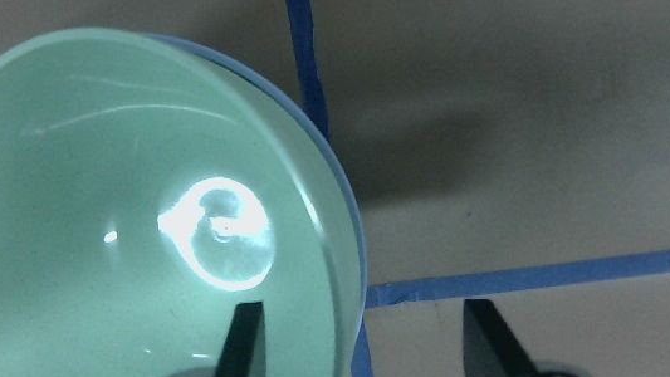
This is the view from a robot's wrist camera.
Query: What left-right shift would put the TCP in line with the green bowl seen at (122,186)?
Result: It comes to 3.7 inches to the left.
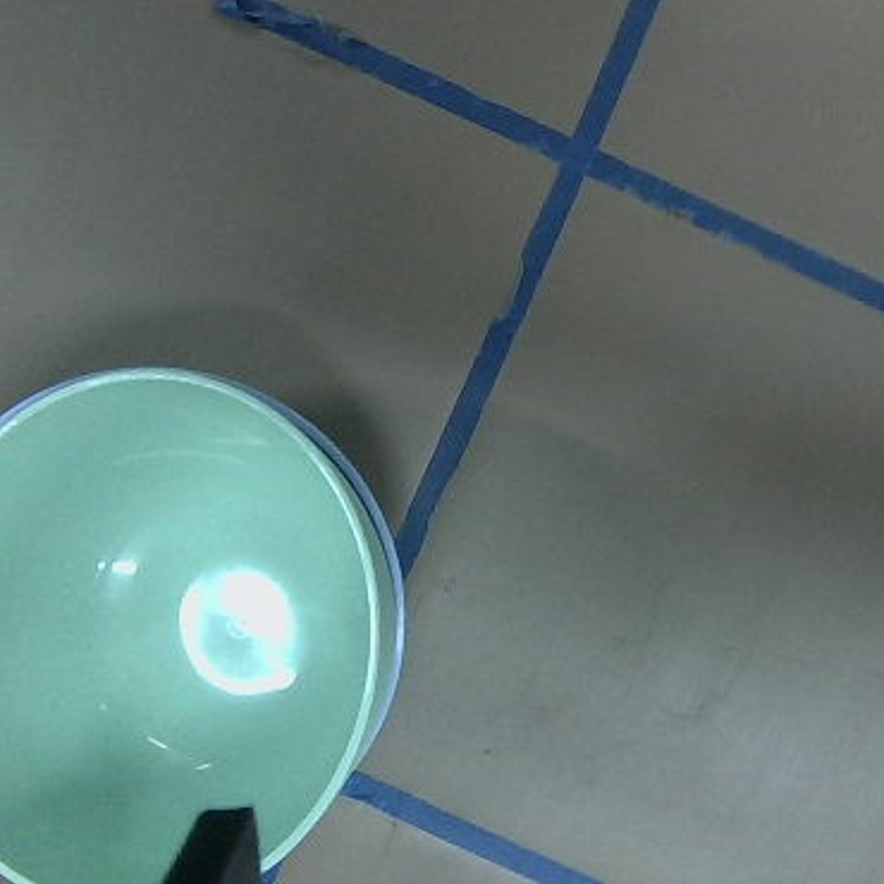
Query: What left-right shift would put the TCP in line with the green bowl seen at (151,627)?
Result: It comes to 5.4 inches to the left.
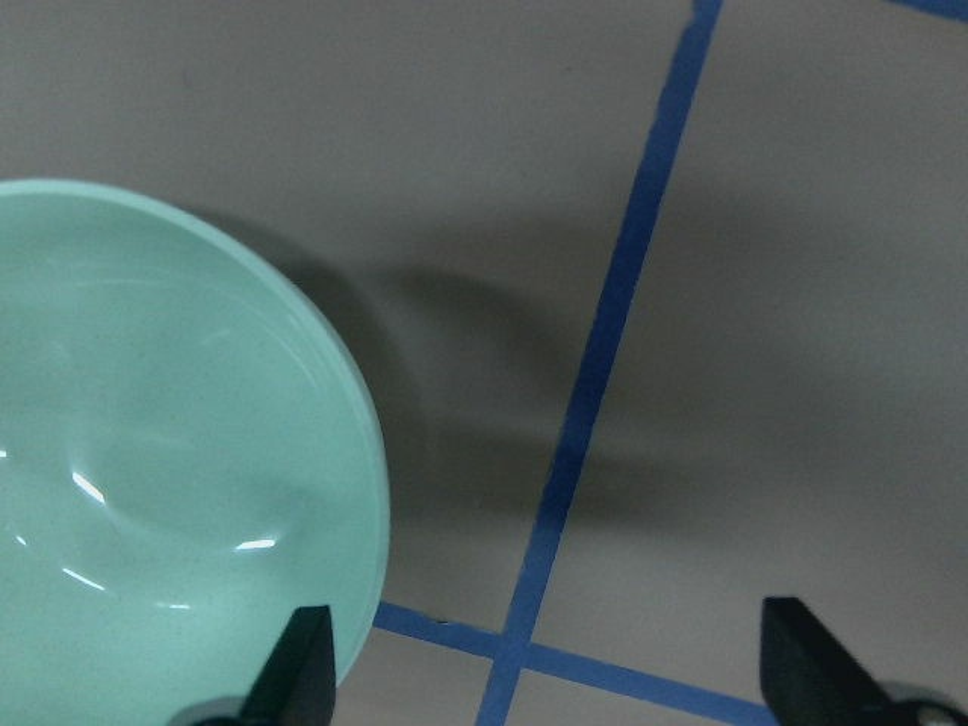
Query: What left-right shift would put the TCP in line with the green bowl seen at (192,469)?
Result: It comes to 4.1 inches to the left.
